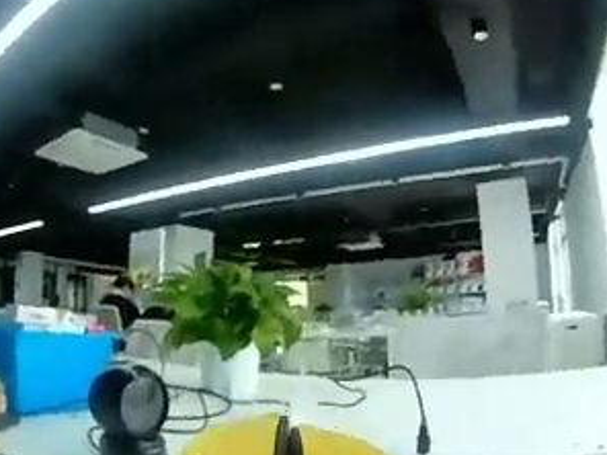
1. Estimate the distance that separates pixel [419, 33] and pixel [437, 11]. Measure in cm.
about 31.5 cm
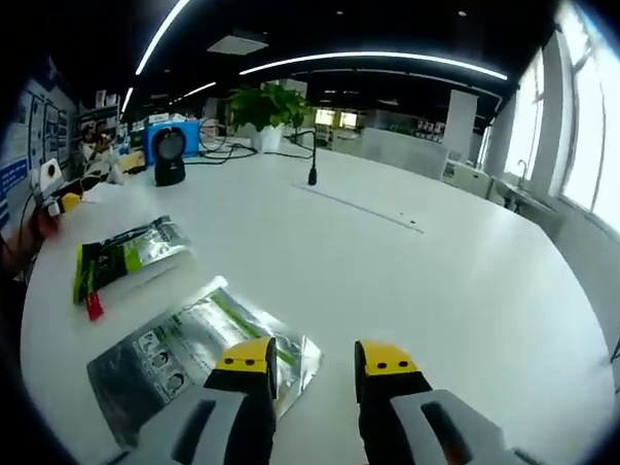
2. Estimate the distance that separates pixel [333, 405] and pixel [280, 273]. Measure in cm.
about 13.3 cm
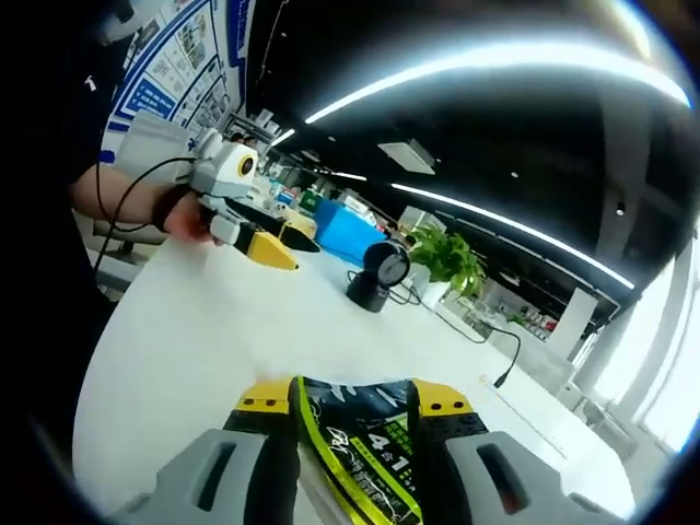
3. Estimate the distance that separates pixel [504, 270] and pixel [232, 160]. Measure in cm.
about 576.2 cm
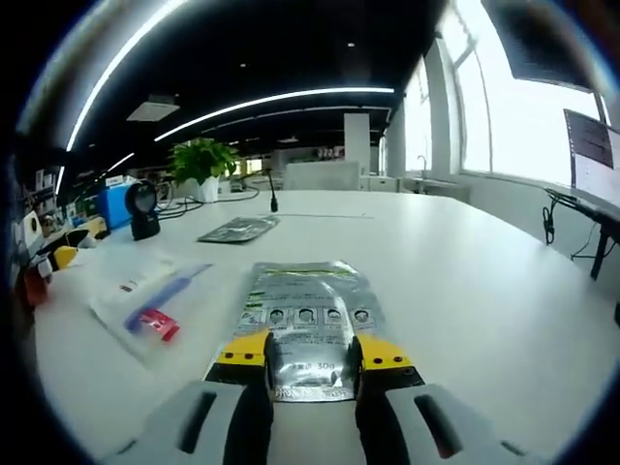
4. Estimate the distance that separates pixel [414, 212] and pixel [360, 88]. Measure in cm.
about 393.5 cm
